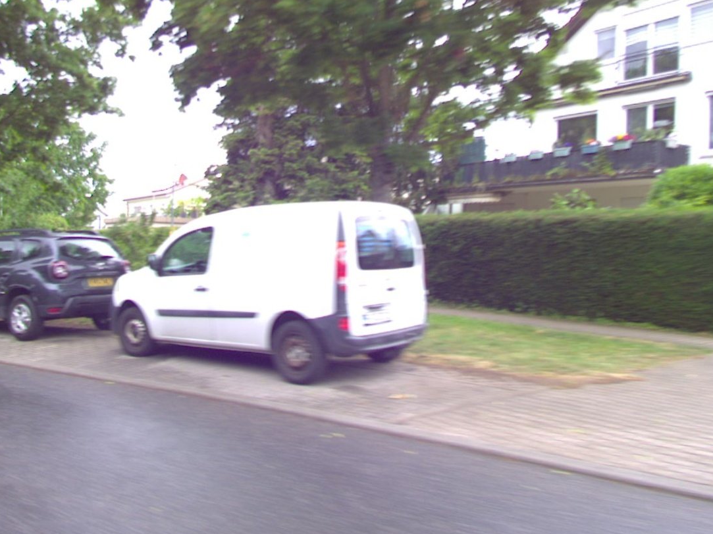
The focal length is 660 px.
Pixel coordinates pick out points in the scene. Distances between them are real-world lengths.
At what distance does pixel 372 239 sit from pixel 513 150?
18.1 meters

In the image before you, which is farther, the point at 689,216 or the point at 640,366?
the point at 689,216

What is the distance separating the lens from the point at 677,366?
7.53m

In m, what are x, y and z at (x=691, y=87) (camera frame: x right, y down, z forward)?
(10.06, -5.32, 21.06)

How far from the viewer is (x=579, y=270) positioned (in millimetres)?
12526

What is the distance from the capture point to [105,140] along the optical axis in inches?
2911

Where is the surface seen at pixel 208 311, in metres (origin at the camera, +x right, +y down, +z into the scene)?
(-1.64, 0.47, 7.12)

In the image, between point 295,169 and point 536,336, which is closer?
point 536,336

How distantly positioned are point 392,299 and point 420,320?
62cm

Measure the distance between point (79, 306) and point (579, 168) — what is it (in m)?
17.0

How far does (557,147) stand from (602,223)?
10549 millimetres

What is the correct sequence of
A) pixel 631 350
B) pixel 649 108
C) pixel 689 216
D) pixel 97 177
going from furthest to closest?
pixel 97 177
pixel 649 108
pixel 689 216
pixel 631 350

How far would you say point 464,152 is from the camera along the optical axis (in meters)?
10.1

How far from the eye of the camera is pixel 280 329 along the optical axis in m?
6.88

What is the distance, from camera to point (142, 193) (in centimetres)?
6781

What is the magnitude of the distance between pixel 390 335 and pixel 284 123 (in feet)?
57.7

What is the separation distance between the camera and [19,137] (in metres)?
16.7

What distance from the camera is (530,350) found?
26.6ft

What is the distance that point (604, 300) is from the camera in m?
12.3

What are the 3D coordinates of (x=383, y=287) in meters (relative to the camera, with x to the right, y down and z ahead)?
(0.26, 0.19, 6.66)

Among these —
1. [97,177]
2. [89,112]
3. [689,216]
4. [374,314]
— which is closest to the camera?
[374,314]

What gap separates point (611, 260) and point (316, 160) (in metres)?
13.1

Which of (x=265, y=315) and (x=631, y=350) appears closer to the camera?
(x=265, y=315)
